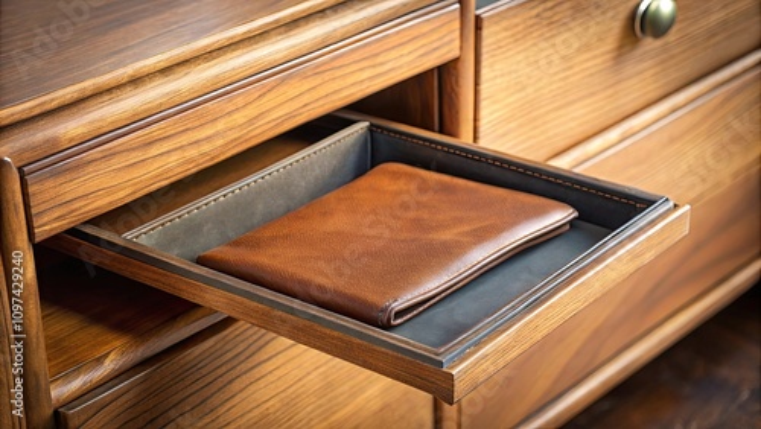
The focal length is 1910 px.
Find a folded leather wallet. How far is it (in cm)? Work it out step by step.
Position in the image: (390, 242)
Opposite edges: (201, 263), (576, 212)
Size in pixels = sqrt((576 - 201)^2 + (263 - 212)^2) = 378 px
Actual size: about 18.0 cm
Depth = focal length * actual size / size in pixels = 1910 * 18.0 / 378 = 91.0 cm
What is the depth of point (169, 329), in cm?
90.9
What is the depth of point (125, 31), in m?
0.914
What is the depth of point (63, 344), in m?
0.895
